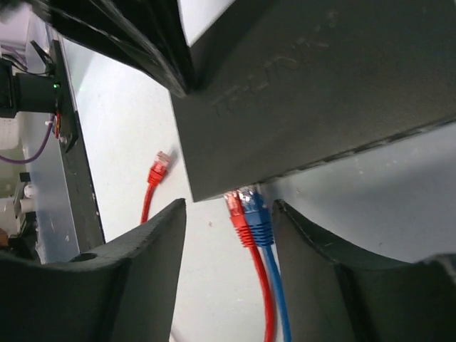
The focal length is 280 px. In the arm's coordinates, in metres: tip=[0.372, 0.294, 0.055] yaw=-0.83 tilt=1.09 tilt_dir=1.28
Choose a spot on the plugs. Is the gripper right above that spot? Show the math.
Plugs: at (249, 214)
Going straight down, the gripper lands at: (252, 201)
Offset right in the image ≈ -0.003 m
Offset up in the image ≈ -0.008 m
Image right, in the arm's axes = (cos(yaw), sin(yaw)) = (cos(-0.83), sin(-0.83)) = (0.675, -0.738)
Image up, in the arm's axes = (-sin(yaw), cos(yaw)) = (0.738, 0.675)
Move = offset right × image right + offset up × image up = -0.003 × (0.675, -0.738) + (-0.008) × (0.738, 0.675) = (-0.008, -0.003) m
Goal = tip + move = (0.372, 0.294) + (-0.008, -0.003) = (0.364, 0.291) m
Length of the move = √((-0.008)² + (-0.003)²) = 0.009 m
Lined up (within 0.02 m)? 0.009 < 0.02, so yes
